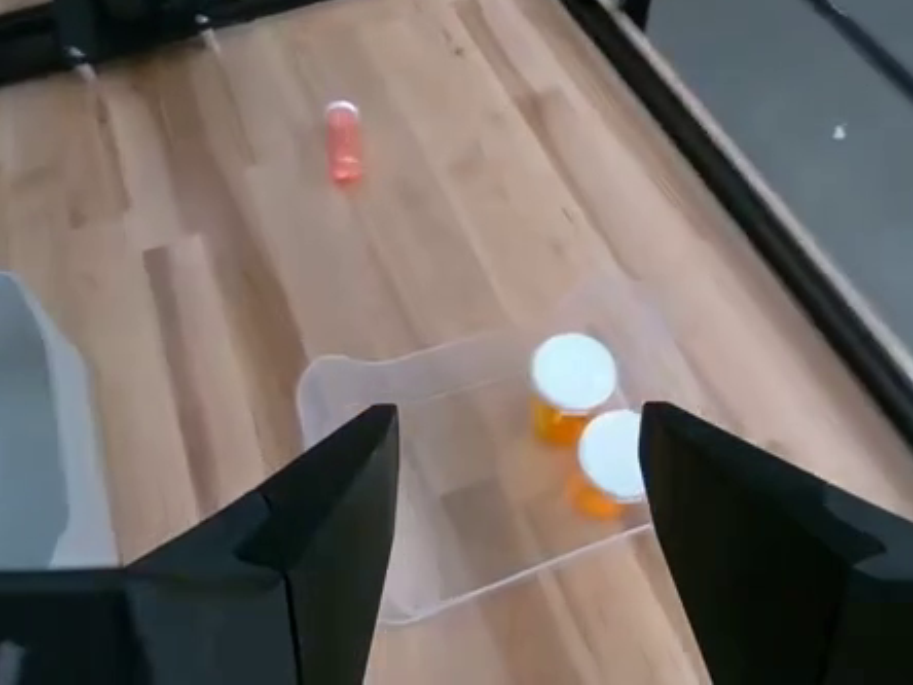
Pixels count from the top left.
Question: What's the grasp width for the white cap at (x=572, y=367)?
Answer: About 4.5cm.

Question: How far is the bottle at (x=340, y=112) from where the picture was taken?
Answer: The bottle at (x=340, y=112) sits about 51.3cm away.

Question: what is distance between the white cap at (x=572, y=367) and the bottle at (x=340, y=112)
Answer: The distance is about 28.6cm.

